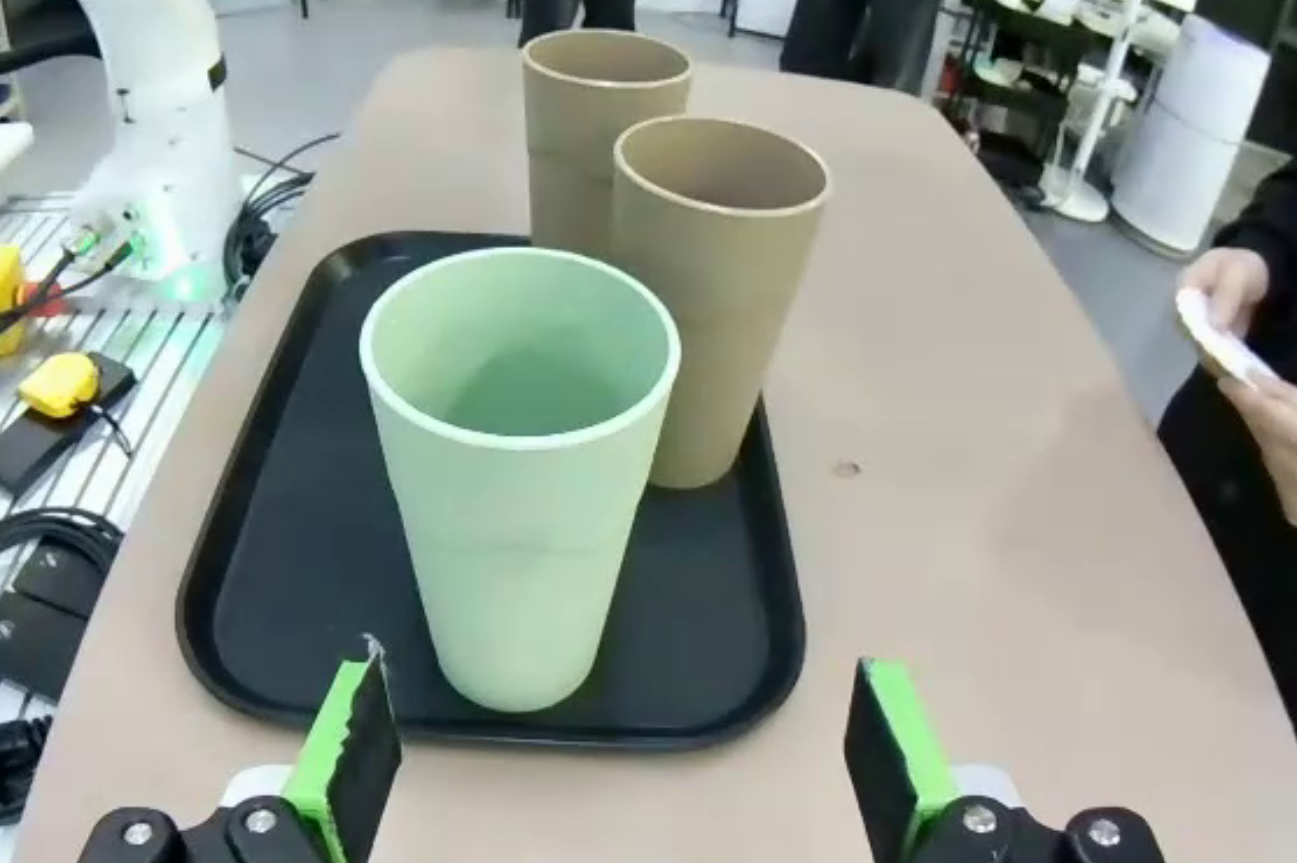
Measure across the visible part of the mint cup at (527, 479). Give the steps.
True size: about 7.6 cm
Edges: (379, 437), (634, 511)
Apparent size = sqrt((634 - 379)^2 + (511 - 437)^2) = 266 px
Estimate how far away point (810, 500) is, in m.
0.41
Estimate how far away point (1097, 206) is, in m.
2.71
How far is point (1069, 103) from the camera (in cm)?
251.6
